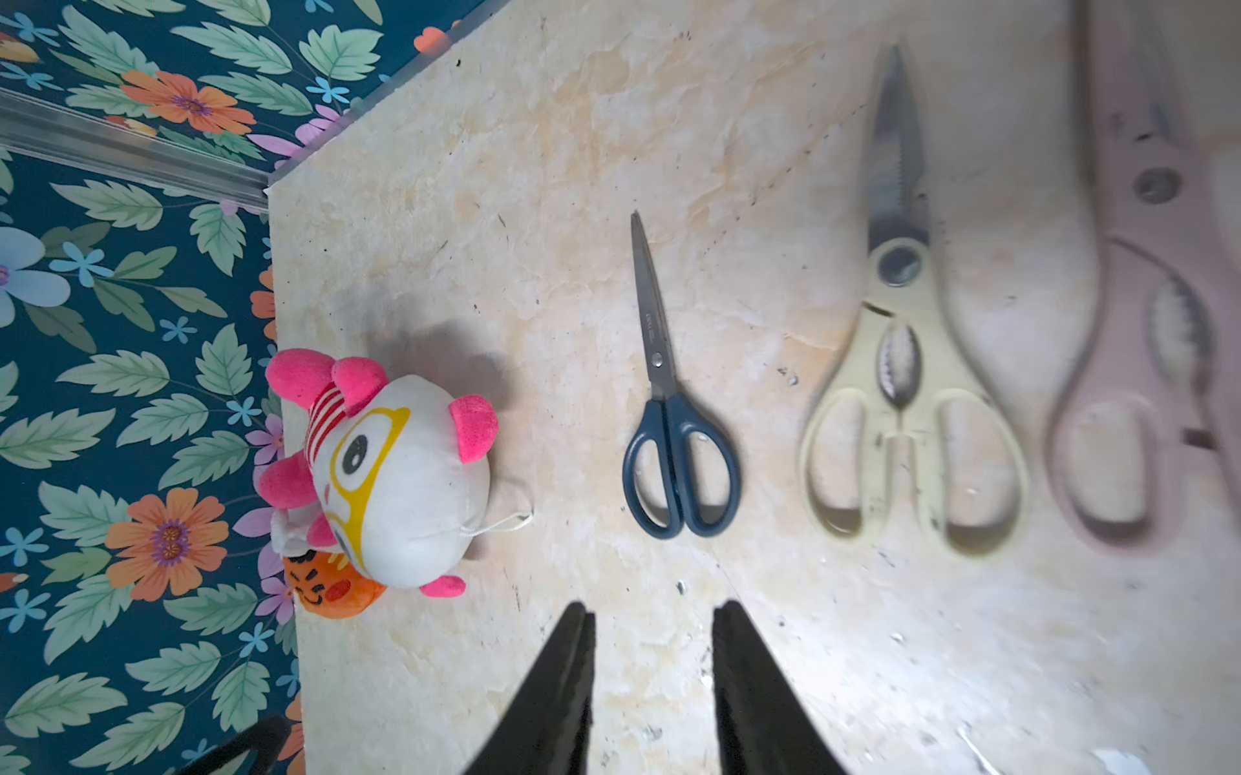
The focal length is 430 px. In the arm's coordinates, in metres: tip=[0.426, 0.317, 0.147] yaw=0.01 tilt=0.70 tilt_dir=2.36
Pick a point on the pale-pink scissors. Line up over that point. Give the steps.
Pale-pink scissors: at (1139, 246)
Spot straight below the gripper: (773, 500)
Offset right in the image ≈ 0.121 m
Offset up in the image ≈ 0.096 m
Image right, in the arm's axes = (cos(yaw), sin(yaw)) = (cos(0.01), sin(0.01)) = (1.000, 0.010)
Image up, in the arm's axes = (-sin(yaw), cos(yaw)) = (-0.010, 1.000)
Move = offset right * image right + offset up * image up = 0.121 * (1.000, 0.010) + 0.096 * (-0.010, 1.000) = (0.120, 0.097) m
New position = tip + move = (0.426, 0.317) + (0.120, 0.097) = (0.546, 0.414) m
Distance to move = sqrt(0.120^2 + 0.097^2) = 0.154 m
Already lined up (within 0.02 m)? 0.154 >= 0.02, so no
